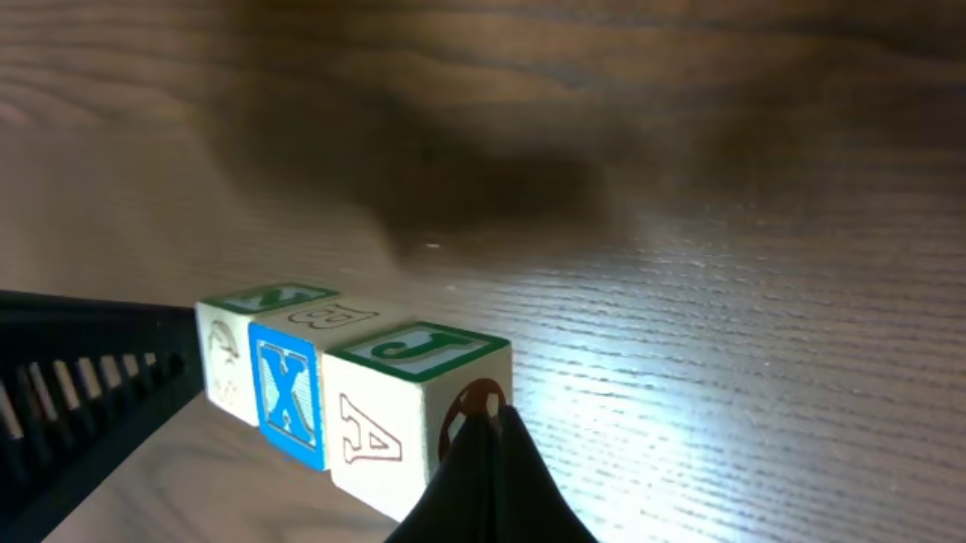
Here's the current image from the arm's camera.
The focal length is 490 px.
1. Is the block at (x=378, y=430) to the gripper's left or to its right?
left
